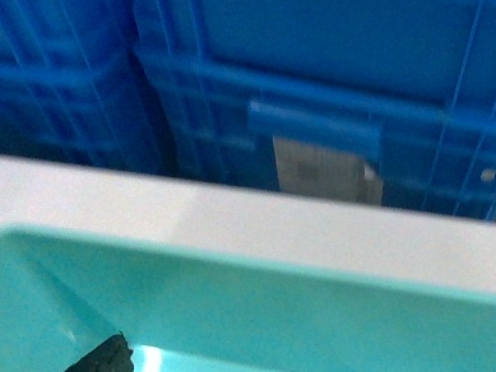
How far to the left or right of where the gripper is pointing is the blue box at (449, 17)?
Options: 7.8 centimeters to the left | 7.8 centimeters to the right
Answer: 7.8 centimeters to the right
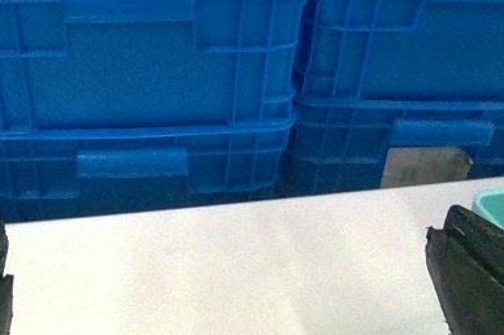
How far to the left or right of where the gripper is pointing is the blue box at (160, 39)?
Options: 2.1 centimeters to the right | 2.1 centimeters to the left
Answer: 2.1 centimeters to the left
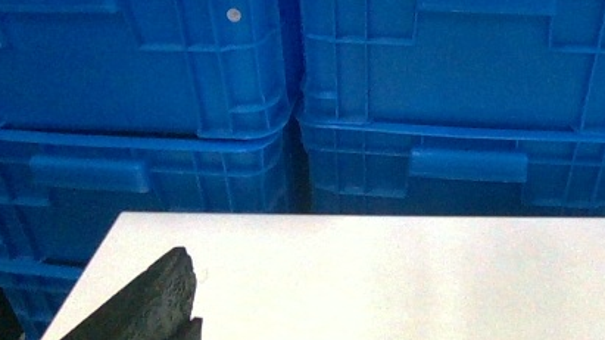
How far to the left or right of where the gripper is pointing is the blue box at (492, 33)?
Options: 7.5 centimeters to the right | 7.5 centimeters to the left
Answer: 7.5 centimeters to the right
